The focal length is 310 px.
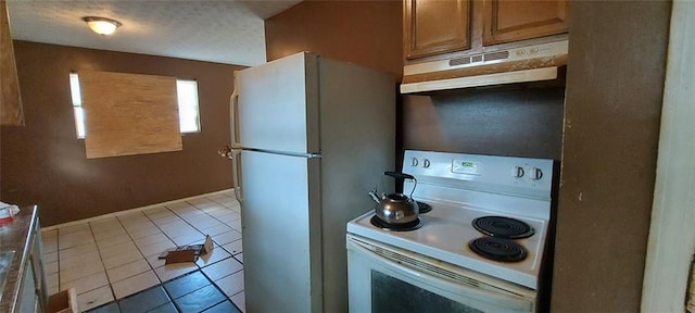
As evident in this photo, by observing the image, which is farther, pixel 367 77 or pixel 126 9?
pixel 126 9

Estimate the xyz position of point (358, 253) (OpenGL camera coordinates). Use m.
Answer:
(0.05, -0.42, -1.31)

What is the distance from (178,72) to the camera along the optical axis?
15.0 feet

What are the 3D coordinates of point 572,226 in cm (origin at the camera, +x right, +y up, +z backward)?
(37, -11, -50)

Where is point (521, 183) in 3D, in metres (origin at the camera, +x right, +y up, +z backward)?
(0.83, -0.13, -1.46)

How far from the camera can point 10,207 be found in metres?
1.55

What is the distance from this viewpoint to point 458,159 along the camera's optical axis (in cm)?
167

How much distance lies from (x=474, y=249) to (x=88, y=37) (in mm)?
4325

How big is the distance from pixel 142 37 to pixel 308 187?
10.5ft

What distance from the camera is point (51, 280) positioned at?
2.54 m

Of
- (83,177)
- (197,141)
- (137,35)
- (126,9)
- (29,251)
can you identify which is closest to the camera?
(29,251)

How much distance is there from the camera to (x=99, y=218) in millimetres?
4035

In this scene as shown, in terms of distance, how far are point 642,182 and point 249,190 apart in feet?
5.62

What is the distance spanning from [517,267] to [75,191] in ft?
16.2

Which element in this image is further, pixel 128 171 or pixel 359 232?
pixel 128 171

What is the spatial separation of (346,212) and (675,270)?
131 centimetres

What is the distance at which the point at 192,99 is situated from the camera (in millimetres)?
4816

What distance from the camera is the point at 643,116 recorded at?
418 millimetres

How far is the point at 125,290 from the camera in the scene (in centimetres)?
237

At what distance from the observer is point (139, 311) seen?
2.12 meters

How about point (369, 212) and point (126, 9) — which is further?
point (126, 9)

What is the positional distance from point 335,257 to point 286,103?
0.81 m

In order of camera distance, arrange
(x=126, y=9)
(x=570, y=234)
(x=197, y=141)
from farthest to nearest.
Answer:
(x=197, y=141) → (x=126, y=9) → (x=570, y=234)
